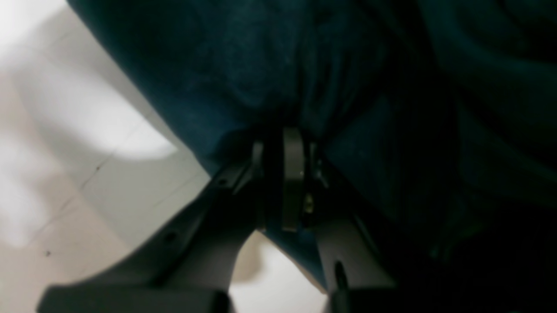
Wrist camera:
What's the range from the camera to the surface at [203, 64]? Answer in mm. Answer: 97 mm
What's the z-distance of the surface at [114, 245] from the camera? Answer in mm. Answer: 102 mm
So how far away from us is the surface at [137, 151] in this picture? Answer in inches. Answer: 4.0 in
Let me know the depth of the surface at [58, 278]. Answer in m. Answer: 0.100 m
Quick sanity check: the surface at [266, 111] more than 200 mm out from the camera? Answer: No
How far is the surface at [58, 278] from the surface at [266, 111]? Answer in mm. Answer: 116 mm
